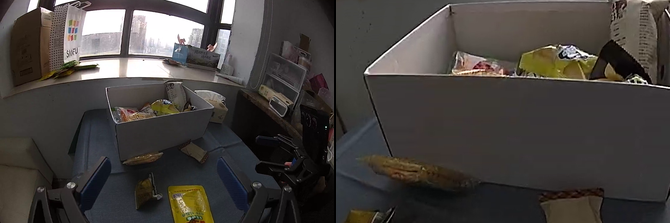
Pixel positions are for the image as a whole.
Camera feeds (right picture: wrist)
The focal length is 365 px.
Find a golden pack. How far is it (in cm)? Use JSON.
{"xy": [422, 174], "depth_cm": 31.6}
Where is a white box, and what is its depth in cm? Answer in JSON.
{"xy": [531, 132], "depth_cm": 30.4}
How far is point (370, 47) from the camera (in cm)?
72.4
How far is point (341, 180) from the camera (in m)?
0.408
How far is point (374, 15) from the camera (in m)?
0.663
